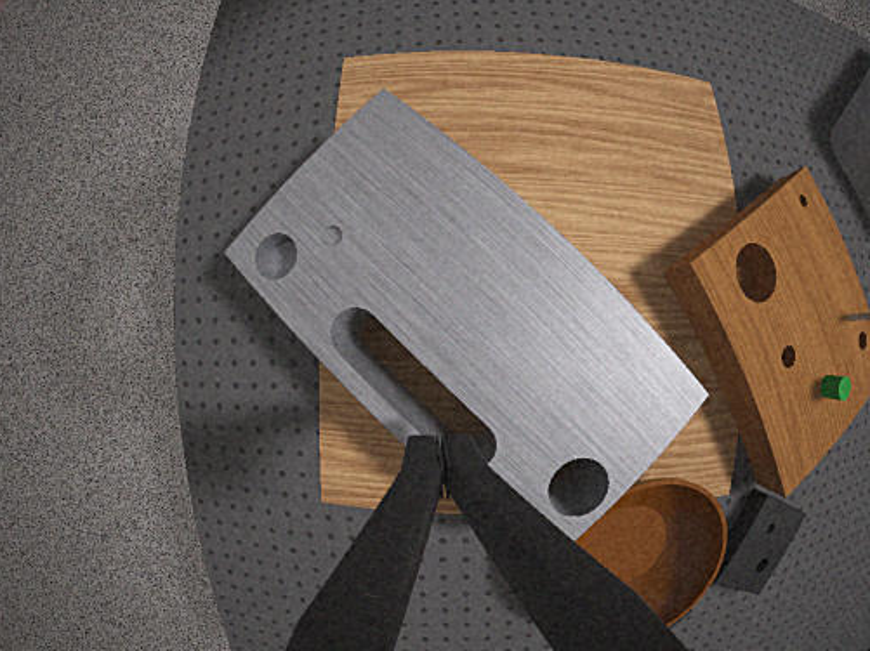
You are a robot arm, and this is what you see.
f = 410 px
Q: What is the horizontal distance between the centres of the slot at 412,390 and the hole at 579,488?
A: ~3 in
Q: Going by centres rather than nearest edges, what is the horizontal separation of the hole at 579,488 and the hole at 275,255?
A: ~7 in
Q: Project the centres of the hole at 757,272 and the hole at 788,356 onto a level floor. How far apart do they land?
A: ~2 in
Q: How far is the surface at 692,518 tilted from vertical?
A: ~44 deg
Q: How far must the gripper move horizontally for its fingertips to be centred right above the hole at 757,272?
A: ~8 in
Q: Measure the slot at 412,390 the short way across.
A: ~1 in
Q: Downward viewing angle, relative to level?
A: ~86 deg
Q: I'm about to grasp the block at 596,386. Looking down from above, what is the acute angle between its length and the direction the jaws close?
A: ~45 deg
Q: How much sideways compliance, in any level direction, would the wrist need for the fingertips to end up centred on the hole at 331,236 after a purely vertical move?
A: ~4 in
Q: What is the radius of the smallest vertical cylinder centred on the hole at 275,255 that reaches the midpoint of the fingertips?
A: ~4 in
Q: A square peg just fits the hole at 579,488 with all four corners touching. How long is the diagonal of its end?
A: ~1 in
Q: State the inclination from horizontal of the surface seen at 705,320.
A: ~90 deg
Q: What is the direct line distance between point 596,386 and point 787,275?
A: ~6 in
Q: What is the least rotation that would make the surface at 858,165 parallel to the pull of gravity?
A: ~0 deg
